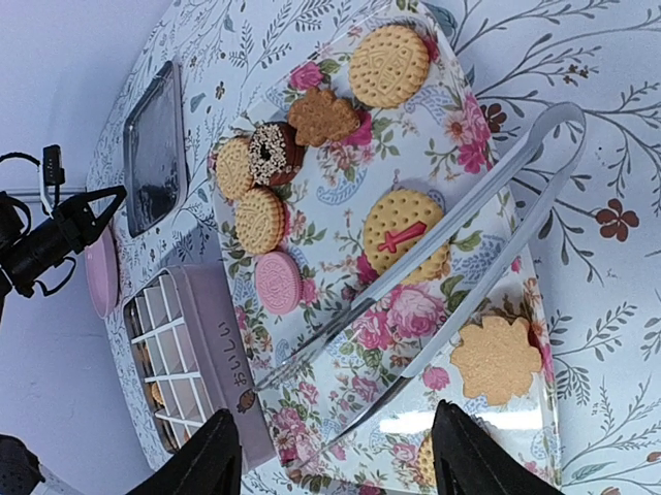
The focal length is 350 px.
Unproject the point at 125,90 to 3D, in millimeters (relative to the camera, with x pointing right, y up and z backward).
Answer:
(-352, 264, -488)

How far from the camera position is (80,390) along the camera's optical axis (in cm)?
60.8

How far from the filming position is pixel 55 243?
35.1cm

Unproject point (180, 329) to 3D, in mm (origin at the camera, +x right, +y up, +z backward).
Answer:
(-128, -71, -272)

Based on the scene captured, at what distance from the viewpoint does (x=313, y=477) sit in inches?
9.43

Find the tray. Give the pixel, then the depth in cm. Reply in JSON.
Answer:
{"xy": [414, 309], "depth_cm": 17.9}

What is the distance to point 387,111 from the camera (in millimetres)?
181

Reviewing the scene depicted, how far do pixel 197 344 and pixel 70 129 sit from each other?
591mm

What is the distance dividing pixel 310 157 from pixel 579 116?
15.8 cm

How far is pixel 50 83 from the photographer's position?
408 mm

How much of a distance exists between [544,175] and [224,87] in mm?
268

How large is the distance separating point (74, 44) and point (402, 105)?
0.518 metres

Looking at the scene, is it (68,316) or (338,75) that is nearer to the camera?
(338,75)

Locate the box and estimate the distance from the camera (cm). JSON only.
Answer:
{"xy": [195, 340], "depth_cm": 24.0}

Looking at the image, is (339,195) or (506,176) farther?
(339,195)

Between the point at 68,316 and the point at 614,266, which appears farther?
the point at 68,316

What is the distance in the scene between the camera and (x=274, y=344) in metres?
0.259

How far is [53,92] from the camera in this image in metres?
0.428

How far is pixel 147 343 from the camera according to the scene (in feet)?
1.070
